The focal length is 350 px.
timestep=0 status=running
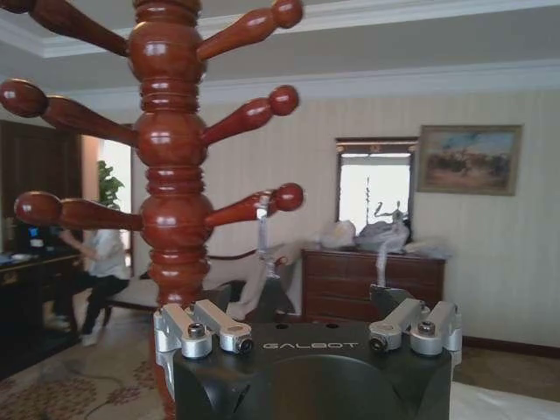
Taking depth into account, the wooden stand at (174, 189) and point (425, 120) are 3.2 m apart.
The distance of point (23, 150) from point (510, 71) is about 4.8 m.
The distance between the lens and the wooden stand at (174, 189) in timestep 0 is 0.4 m.
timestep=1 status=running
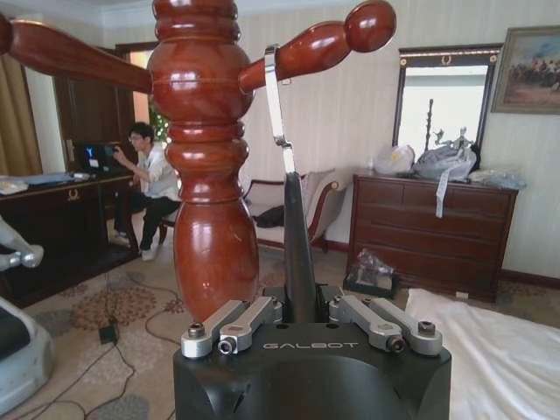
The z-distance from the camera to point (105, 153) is 2.9 m.
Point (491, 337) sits 1.2 m from the camera.
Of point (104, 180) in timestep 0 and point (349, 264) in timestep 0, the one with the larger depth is point (104, 180) in timestep 0.
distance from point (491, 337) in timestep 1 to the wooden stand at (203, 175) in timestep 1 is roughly 1.3 m
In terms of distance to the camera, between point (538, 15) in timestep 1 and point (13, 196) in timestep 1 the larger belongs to point (538, 15) in timestep 1.
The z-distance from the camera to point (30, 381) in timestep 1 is 1.6 m.
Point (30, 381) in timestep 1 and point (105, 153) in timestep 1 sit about 1.9 m from each other.
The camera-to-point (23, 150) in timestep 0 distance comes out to 3.6 m.
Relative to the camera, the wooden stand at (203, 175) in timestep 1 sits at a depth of 0.3 m.
